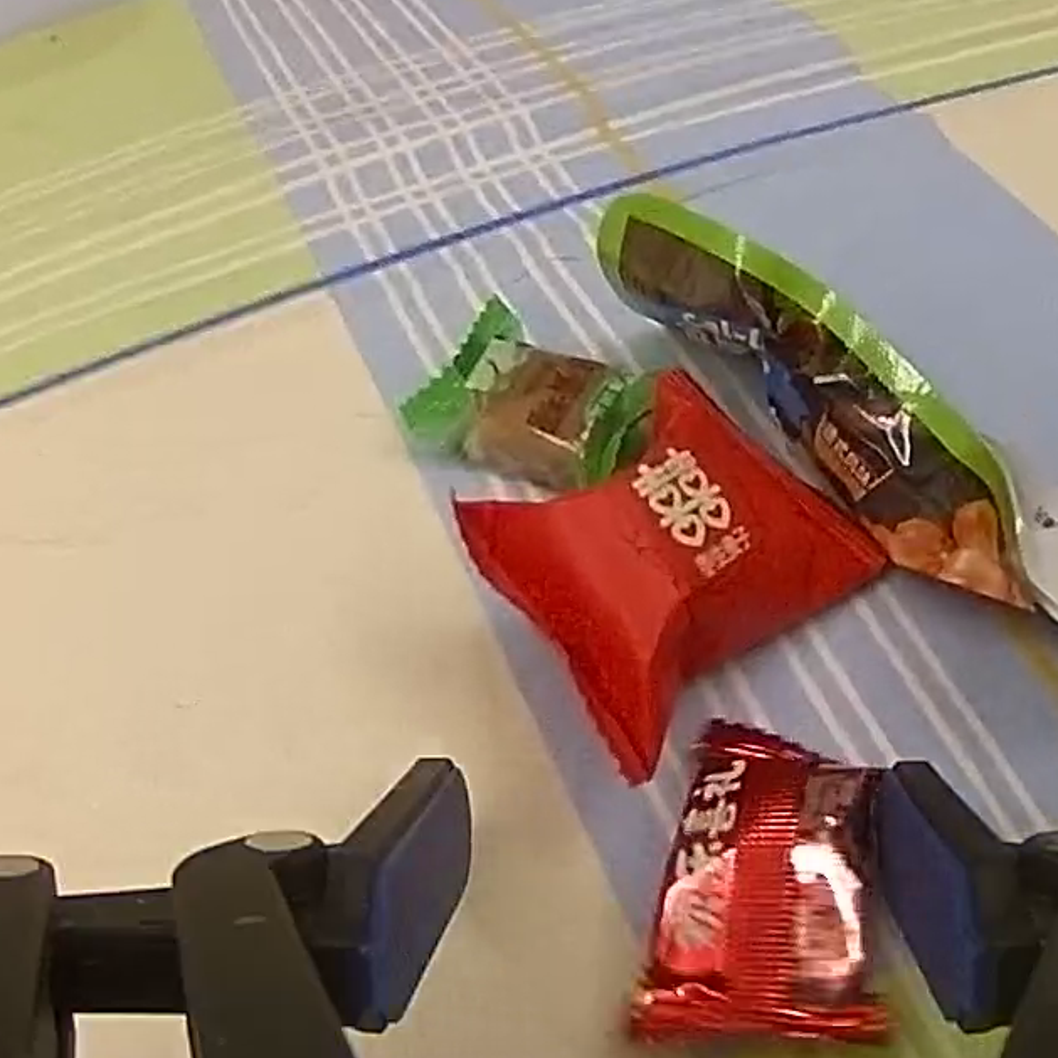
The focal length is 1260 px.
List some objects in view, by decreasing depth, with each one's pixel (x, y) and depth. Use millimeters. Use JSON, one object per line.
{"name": "green snack packet", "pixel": [505, 402], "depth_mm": 213}
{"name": "red candy packet", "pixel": [648, 579], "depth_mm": 171}
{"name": "red candy packet", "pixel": [759, 925], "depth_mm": 151}

